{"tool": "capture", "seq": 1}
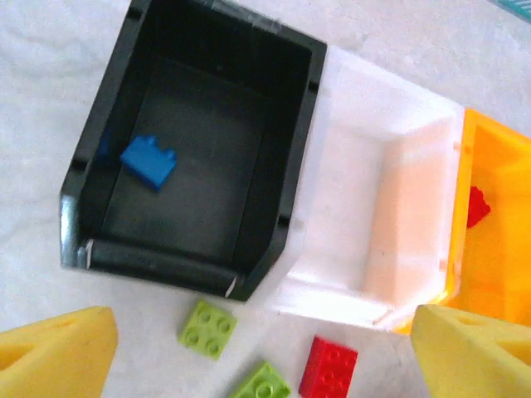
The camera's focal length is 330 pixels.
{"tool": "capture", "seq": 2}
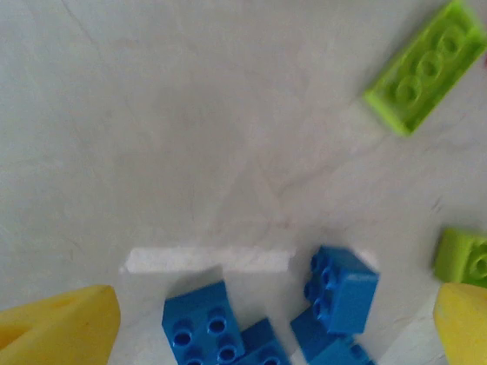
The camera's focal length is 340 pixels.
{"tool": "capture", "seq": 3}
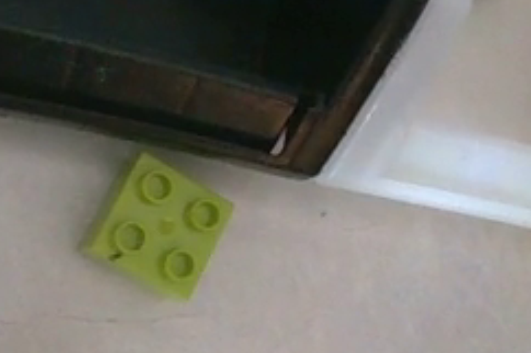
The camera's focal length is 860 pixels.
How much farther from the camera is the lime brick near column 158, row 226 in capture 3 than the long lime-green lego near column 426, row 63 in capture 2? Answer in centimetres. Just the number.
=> 7.3
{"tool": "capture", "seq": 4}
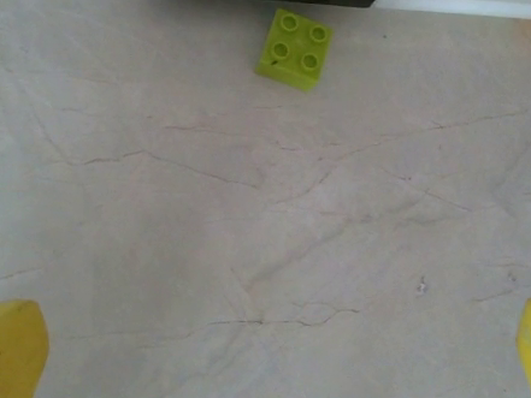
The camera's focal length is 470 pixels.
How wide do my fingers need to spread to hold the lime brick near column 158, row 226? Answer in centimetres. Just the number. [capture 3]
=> 3.3
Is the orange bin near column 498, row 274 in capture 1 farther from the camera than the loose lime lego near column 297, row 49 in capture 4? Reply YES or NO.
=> YES
